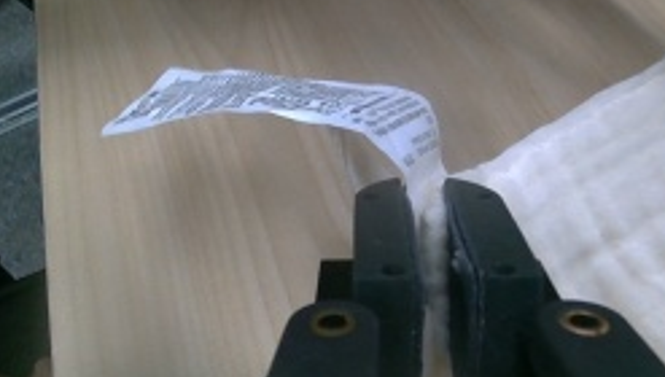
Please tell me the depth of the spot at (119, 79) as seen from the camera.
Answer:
21.1 cm from the camera.
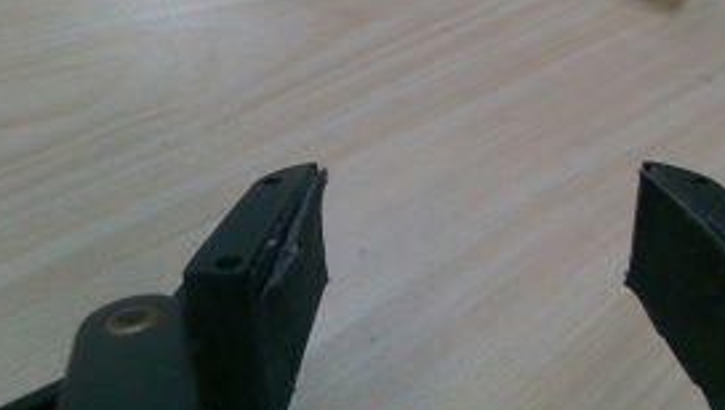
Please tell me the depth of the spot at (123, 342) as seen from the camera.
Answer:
6.6 cm from the camera.
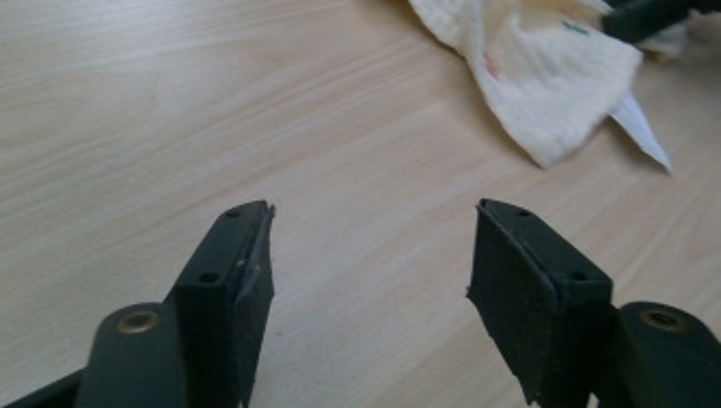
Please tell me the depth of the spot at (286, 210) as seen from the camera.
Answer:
16.7 cm from the camera.
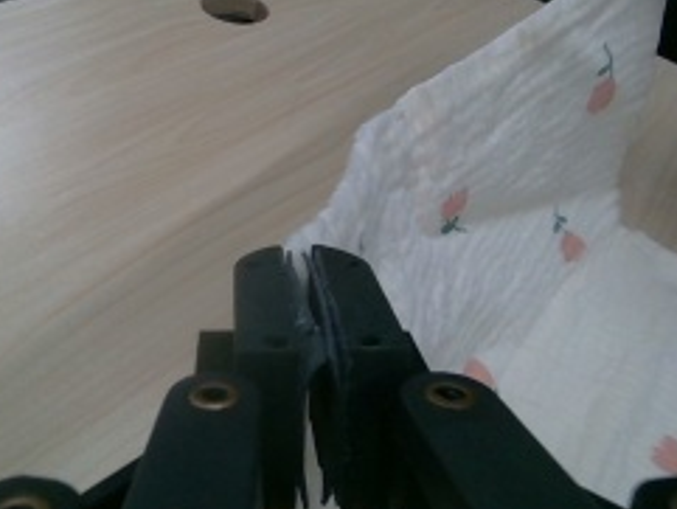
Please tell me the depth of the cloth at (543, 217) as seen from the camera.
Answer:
29.2 cm from the camera.
